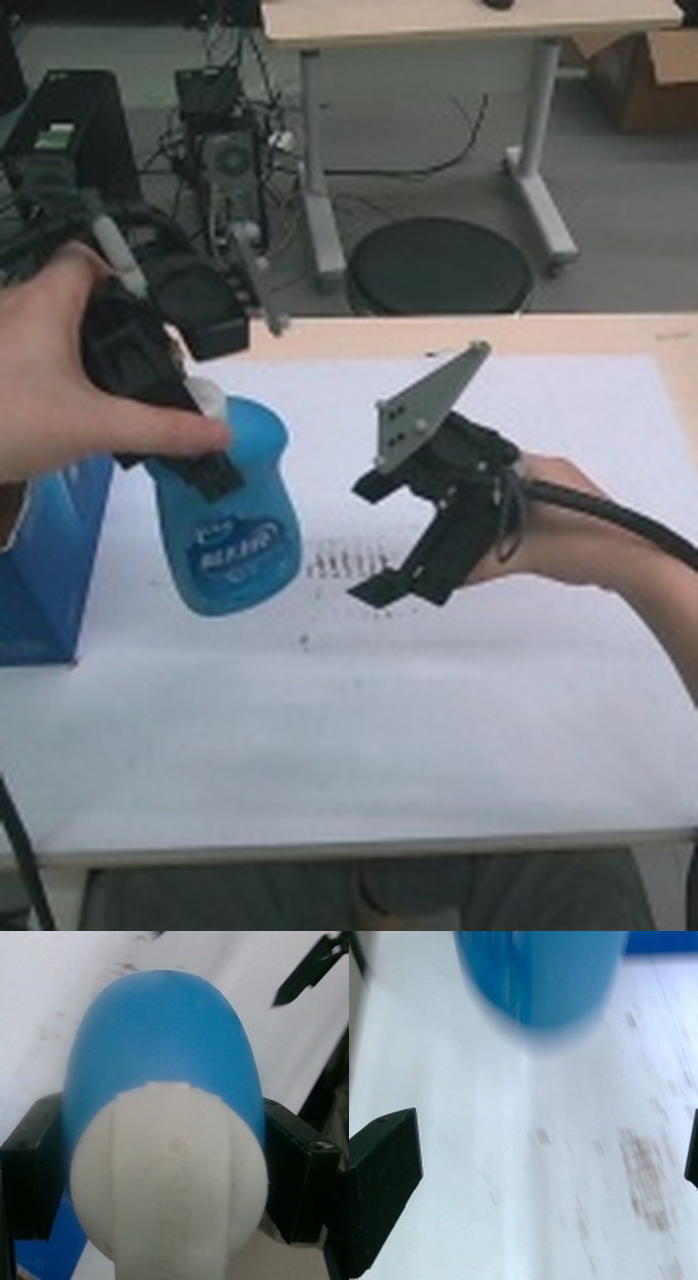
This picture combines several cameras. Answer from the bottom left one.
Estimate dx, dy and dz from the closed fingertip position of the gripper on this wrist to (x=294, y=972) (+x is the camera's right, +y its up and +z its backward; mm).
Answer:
(82, 90, -94)

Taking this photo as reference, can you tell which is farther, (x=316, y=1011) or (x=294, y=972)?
(x=316, y=1011)

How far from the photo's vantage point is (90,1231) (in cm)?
6.5

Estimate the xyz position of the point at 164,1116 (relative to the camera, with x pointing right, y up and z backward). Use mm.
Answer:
(-2, -2, -61)

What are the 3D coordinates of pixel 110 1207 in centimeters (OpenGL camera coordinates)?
(-1.3, -2.0, -6.0)

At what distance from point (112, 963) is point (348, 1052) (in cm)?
38.0

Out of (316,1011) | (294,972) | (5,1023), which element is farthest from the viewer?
(316,1011)

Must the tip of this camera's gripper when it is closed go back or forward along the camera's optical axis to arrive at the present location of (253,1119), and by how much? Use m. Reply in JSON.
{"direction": "back", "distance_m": 0.032}

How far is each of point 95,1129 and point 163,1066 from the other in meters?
0.020

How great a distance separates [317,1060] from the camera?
37.5cm

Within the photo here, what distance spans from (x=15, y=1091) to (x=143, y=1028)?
0.329m

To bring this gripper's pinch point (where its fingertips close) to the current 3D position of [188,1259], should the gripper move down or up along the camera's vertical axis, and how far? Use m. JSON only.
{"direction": "down", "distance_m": 0.020}

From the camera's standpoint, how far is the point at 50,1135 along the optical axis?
0.077m

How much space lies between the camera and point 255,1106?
8.4 cm

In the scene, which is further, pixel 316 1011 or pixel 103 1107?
pixel 316 1011

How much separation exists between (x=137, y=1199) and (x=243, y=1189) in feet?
0.075

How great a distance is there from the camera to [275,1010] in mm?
368

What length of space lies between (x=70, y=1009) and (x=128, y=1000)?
11.75 inches

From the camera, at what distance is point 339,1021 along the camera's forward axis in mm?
374

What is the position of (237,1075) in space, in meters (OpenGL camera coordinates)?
(0.015, 0.007, -0.079)

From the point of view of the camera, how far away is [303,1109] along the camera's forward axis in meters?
0.530

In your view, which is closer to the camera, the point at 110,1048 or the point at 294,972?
the point at 110,1048

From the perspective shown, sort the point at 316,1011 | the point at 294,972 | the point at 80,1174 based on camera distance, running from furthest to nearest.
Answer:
the point at 316,1011 → the point at 294,972 → the point at 80,1174

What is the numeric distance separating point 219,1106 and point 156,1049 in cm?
1.8

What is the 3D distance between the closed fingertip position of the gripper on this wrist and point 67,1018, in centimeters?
28.3

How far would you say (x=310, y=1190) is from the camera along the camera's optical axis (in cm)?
8.0

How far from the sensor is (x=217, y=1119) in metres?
0.064
